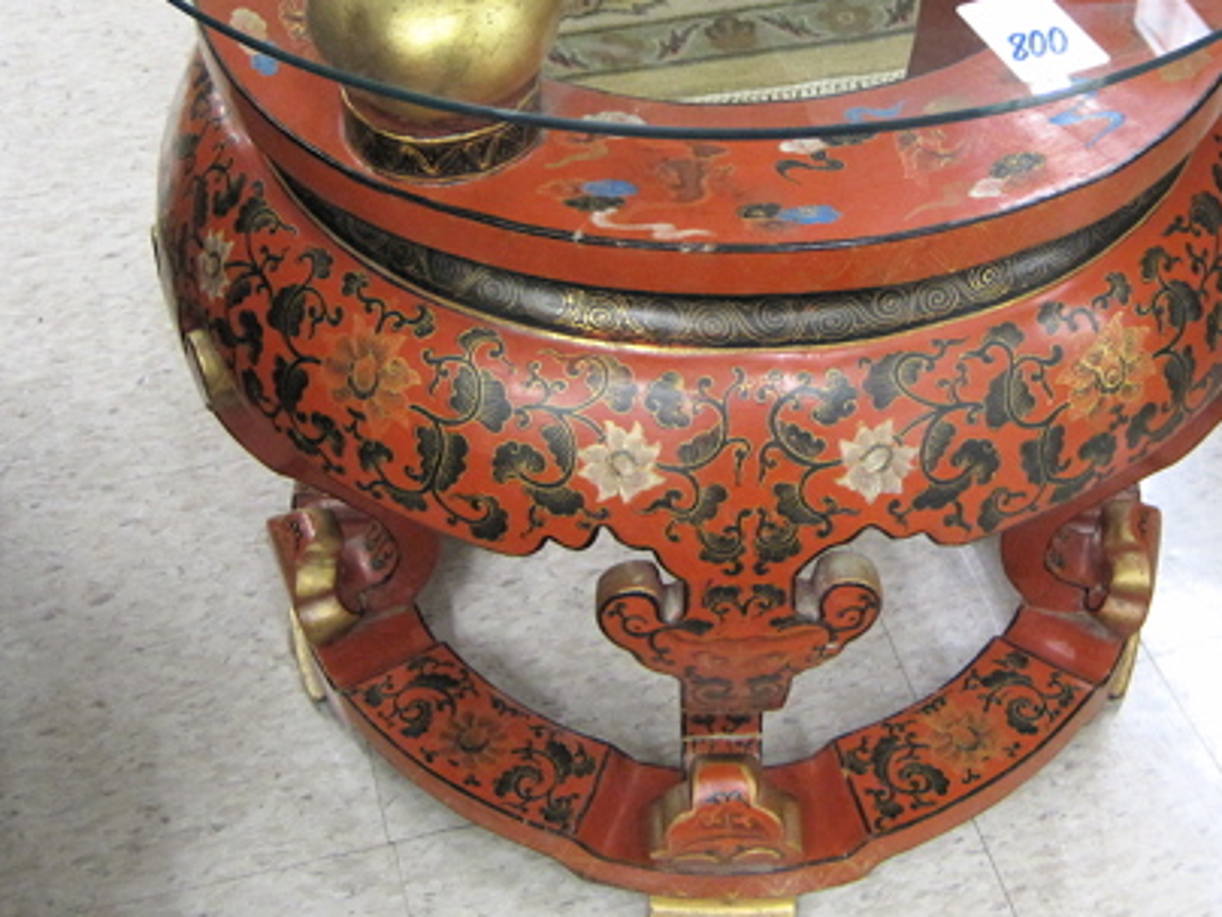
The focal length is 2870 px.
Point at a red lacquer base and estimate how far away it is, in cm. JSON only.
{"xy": [724, 497], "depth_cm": 123.1}
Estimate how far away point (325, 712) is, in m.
1.496
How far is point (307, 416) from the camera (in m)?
1.278
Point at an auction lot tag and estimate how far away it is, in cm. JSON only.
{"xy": [1032, 37], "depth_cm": 120.6}
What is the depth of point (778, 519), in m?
1.234
